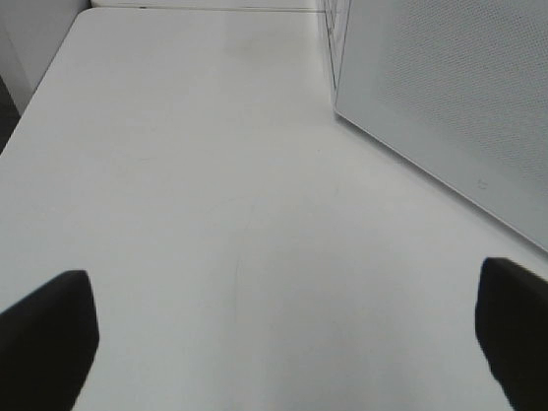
Question: I need the approach-axis distance from the fingertips to the microwave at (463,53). (Unit: cm)
Answer: 25.8

Question: I'm aiming for the microwave: left or right from here?
Answer: right

